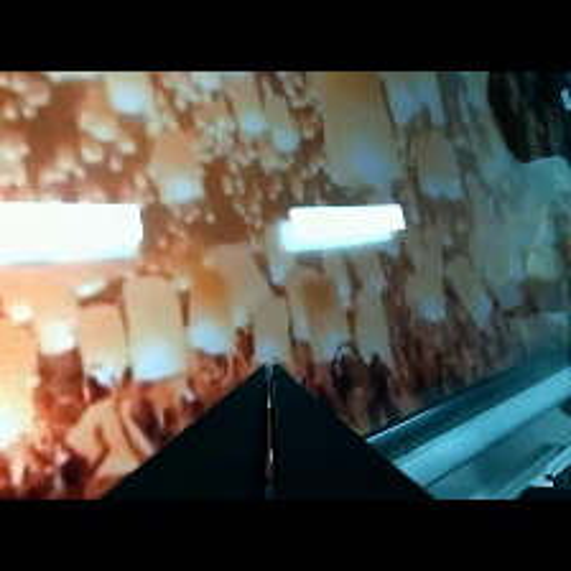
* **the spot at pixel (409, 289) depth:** 64.2 cm
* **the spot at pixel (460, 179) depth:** 74.8 cm
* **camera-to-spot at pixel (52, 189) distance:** 37.4 cm
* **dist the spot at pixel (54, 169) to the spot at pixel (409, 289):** 39.2 cm
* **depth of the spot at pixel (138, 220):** 41.5 cm
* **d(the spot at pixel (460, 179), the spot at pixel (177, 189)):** 43.5 cm
